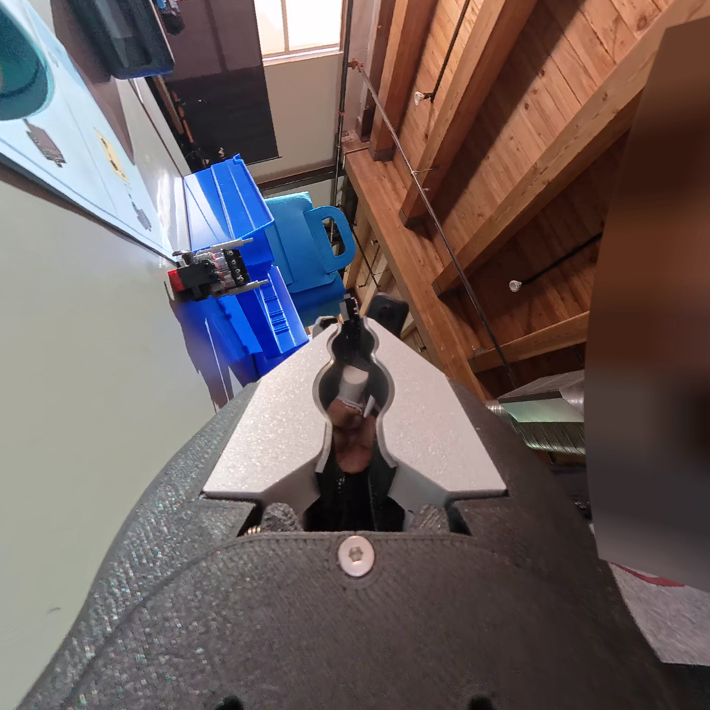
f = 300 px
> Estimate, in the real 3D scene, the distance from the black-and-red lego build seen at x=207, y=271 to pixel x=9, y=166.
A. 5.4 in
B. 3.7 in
A.
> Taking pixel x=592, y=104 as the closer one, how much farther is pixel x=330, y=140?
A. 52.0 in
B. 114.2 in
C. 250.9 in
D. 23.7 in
B.
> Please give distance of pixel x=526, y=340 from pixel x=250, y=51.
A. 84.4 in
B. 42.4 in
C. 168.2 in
C.
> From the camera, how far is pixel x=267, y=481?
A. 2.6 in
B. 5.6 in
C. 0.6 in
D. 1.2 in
A.
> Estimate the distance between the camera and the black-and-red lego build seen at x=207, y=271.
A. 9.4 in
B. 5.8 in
A.
